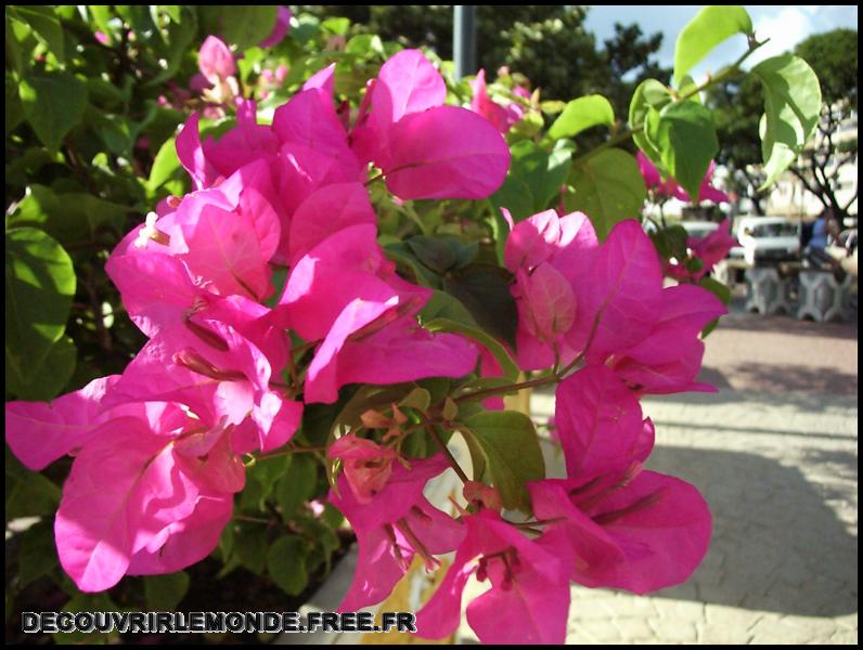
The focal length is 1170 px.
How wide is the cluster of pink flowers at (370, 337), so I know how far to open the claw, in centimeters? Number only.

16.7

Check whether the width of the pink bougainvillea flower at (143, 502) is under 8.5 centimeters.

Yes.

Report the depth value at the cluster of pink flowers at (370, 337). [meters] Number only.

0.276

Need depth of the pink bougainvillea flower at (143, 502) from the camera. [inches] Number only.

11.0

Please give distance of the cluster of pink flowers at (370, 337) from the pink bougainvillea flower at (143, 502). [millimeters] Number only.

68

